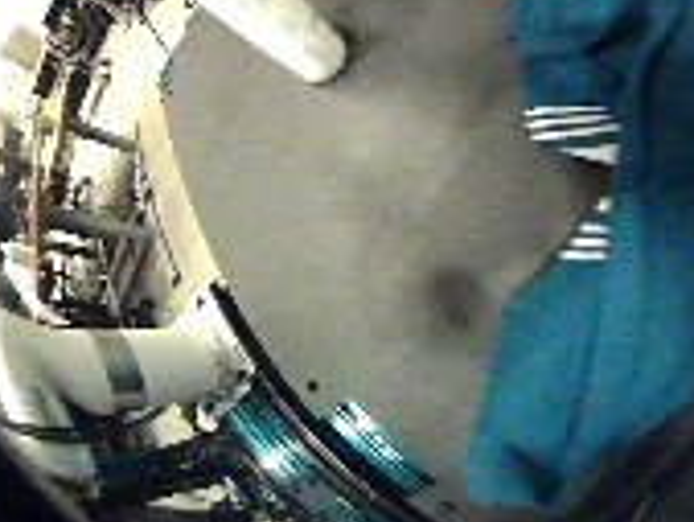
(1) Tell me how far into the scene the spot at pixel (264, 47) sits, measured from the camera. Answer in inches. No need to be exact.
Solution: I'd estimate 8in.
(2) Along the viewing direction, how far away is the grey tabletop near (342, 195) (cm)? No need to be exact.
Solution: It's 24cm away.
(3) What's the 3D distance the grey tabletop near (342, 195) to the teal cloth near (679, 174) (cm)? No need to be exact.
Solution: My estimate is 22cm.
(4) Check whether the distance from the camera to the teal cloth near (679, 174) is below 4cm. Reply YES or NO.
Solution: NO
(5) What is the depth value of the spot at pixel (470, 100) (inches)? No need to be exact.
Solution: About 7in.
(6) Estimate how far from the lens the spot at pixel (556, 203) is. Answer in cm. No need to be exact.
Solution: The camera is 15cm from the spot at pixel (556, 203).
